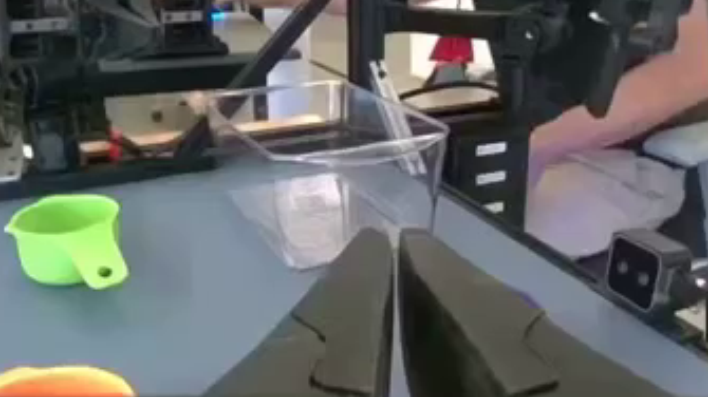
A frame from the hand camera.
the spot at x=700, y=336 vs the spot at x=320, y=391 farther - The spot at x=700, y=336
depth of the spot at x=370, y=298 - 3.1 inches
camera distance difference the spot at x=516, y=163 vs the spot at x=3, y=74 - 10.3 inches
